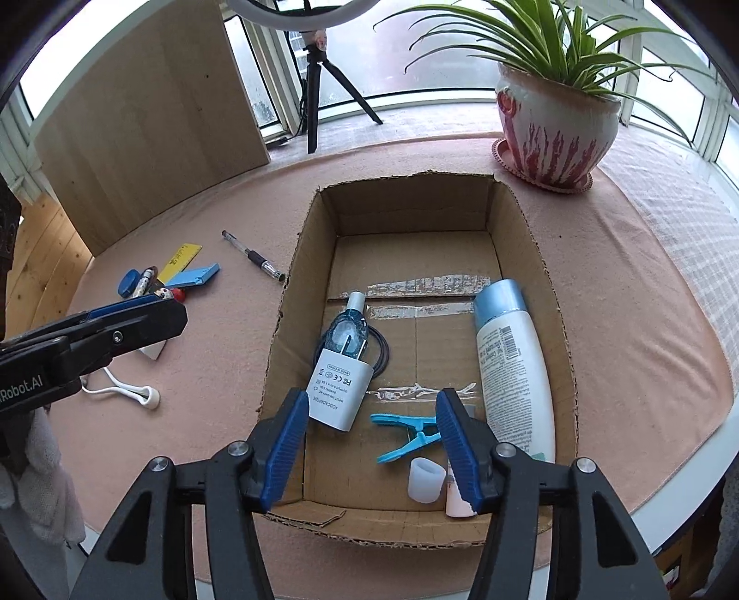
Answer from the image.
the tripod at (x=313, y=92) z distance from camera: 0.339 m
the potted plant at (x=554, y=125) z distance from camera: 0.193 m
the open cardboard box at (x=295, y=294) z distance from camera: 0.193 m
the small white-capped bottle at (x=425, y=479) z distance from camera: 0.148 m
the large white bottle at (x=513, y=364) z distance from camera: 0.153 m
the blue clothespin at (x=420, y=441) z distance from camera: 0.166 m
